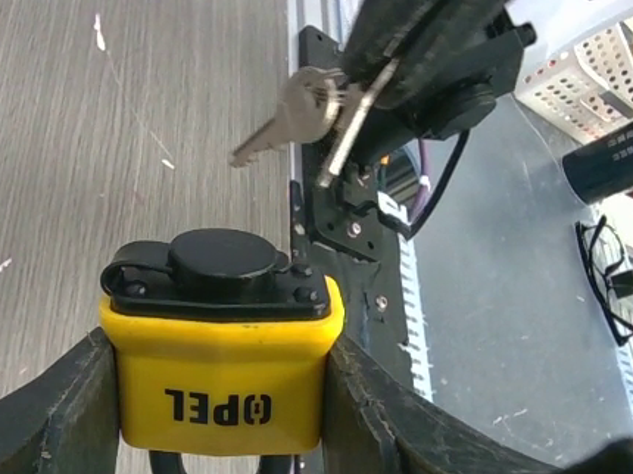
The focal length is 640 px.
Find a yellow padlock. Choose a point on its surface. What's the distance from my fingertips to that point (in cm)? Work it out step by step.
Where the fingertips would meet: at (214, 342), depth ≈ 14.9 cm
Yellow padlock: at (221, 317), depth ≈ 12.3 cm
Ahead = object depth - fingertip depth = 12.3 - 14.9 = -2.6 cm
Right of the fingertips ≈ 0.2 cm
Down from the fingertips ≈ -0.8 cm
Total distance = √(ahead² + right² + down²) = √((-2.6)² + 0.2² + (-0.8)²) = 2.7 cm
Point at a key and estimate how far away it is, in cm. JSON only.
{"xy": [308, 106], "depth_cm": 15.0}
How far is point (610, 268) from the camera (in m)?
0.720
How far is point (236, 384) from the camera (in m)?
0.128
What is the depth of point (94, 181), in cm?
33.8
